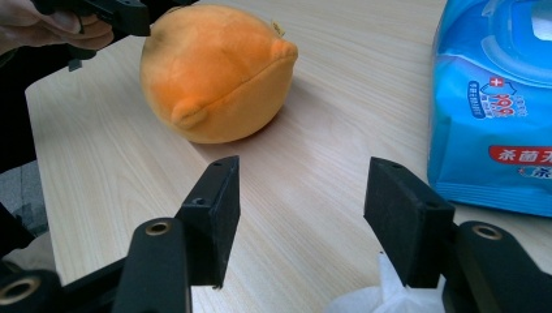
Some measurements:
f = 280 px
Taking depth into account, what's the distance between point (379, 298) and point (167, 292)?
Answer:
0.129 meters
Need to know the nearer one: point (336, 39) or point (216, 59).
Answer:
Point (216, 59)
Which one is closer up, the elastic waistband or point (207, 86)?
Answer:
Not in view
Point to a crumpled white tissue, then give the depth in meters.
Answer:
(383, 296), 0.143 meters
